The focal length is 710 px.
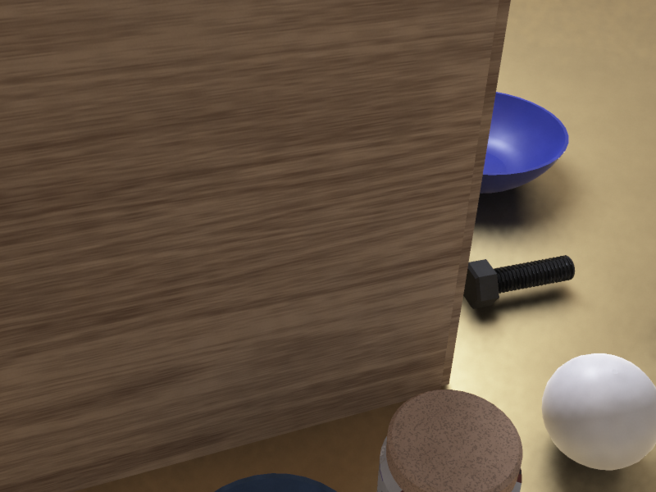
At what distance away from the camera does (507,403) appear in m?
0.460

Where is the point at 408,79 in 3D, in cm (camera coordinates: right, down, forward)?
(3.7, -7.5, 32.0)

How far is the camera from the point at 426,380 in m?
0.456

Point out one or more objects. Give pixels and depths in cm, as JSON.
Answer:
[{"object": "bolt", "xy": [512, 278], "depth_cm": 52.8}, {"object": "ball", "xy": [601, 411], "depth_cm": 38.3}]

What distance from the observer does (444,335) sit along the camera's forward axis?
43.6 centimetres

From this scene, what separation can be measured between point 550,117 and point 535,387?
0.313 metres

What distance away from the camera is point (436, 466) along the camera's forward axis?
12.13 inches

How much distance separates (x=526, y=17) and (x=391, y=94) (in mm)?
799

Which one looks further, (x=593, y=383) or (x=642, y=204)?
(x=642, y=204)

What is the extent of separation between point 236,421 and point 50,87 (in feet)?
0.748

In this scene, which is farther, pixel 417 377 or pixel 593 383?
pixel 417 377

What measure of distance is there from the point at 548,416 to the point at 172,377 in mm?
215

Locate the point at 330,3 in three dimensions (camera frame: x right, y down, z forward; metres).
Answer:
(0.001, -0.098, 0.287)

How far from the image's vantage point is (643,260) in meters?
0.579

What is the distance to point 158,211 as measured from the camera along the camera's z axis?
0.317 m

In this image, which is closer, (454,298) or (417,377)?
(454,298)

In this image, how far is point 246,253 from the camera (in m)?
0.347

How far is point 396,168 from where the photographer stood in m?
0.347
